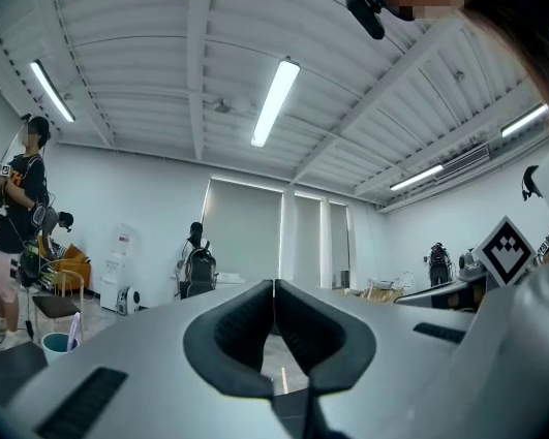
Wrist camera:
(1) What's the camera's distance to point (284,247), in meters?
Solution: 3.38
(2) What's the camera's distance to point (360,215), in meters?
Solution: 4.12
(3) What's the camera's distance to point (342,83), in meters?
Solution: 1.39
